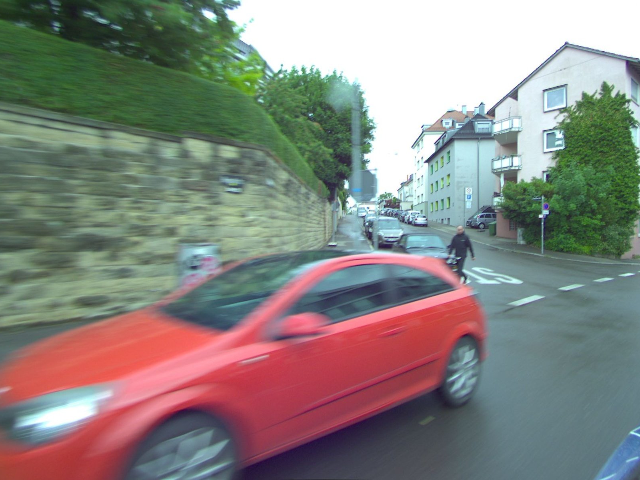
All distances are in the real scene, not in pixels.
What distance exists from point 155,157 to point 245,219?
1.91 metres

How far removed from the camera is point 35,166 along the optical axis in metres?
5.66

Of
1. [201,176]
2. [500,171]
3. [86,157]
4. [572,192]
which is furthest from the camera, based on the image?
[500,171]

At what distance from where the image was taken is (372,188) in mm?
11080

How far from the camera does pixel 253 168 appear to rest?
7.86 m

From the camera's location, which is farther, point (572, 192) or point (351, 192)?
point (572, 192)

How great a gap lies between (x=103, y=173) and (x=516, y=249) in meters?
24.4

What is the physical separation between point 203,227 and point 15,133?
2.93 meters

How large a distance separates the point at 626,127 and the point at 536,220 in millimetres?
7398

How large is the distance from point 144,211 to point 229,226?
1526 mm

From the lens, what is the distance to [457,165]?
4659 cm

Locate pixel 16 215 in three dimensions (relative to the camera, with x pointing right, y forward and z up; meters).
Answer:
(-4.14, 5.46, 0.33)

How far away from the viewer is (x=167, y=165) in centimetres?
682

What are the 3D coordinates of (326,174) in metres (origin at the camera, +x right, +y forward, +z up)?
(0.51, 31.21, 4.95)

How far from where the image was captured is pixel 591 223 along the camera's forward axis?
2412 cm

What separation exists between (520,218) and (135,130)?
2748 centimetres

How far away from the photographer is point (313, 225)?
692 inches

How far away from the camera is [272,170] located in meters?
8.78

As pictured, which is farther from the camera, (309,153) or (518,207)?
(518,207)

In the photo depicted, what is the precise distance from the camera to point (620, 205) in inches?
952

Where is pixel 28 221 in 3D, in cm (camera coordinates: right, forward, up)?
(-404, 553, 24)

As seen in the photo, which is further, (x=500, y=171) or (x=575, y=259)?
(x=500, y=171)

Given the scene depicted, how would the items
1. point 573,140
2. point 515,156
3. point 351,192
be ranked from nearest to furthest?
point 351,192 → point 573,140 → point 515,156
